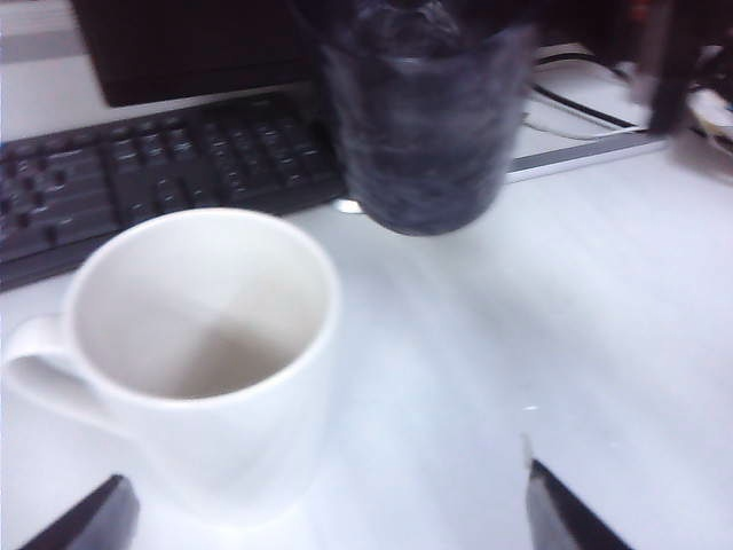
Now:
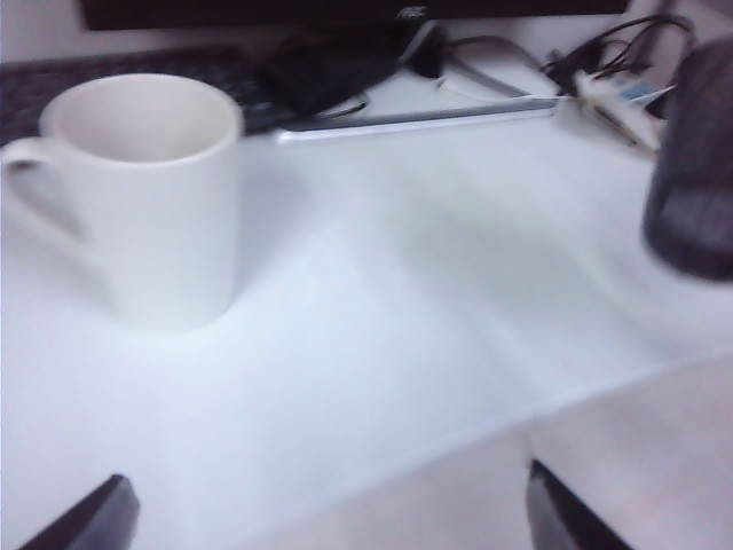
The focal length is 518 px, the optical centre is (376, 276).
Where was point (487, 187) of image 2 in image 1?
[605, 261]
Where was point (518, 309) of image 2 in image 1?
[682, 455]
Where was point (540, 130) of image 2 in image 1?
[652, 172]
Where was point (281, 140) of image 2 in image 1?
[346, 213]
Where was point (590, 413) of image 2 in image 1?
out of view
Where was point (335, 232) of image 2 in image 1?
[427, 344]
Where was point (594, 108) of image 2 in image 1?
[716, 137]
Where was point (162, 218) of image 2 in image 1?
[231, 446]
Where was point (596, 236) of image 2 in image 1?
out of view
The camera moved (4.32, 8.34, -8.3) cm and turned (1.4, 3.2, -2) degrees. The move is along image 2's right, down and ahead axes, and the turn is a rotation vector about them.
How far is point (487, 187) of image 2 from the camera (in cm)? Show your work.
In image 1: (605, 261)
Lens distortion: small
Without the rotation = (605, 261) rotated by (-1.4, -3.2, 2) degrees = (571, 281)
Parallax in y = 281 - 187 = 94 px
Pixels from centre = 281 - 276 = 5 px
Depth = (focal length * move down - pixels from centre * move ahead) / parallax = (518 * 8.34 - 5 * (-8.3)) / 94 = (4320.12 - (-41.5)) / 94 = 4361.62 / 94 = 46.4 cm
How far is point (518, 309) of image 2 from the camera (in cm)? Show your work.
In image 1: (682, 455)
Lens distortion: small
Without the rotation = (682, 455) rotated by (-1.4, -3.2, 2) degrees = (640, 473)
Parallax in y = 473 - 309 = 164 px
Pixels from centre = 473 - 276 = 197 px
Depth = (focal length * move down - pixels from centre * move ahead) / parallax = (518 * 8.34 - 197 * (-8.3)) / 164 = (4320.12 - (-1635.1)) / 164 = 5955.22 / 164 = 36.3 cm
